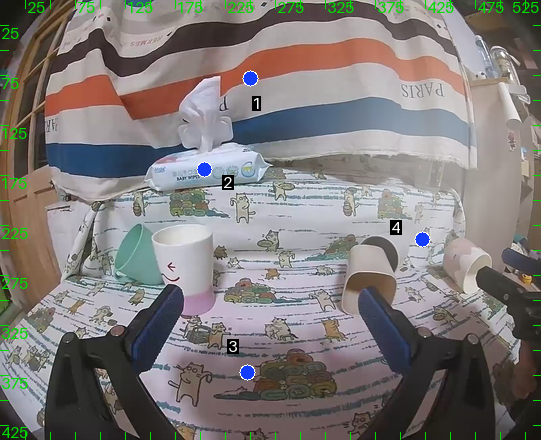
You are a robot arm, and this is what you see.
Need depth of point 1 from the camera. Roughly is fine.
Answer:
334 millimetres
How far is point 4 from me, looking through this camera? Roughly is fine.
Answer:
414 millimetres
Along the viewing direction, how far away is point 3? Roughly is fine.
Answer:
164 millimetres
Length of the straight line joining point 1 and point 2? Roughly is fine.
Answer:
210 millimetres
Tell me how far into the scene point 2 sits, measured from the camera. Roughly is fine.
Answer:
318 millimetres
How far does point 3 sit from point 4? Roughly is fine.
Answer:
487 millimetres
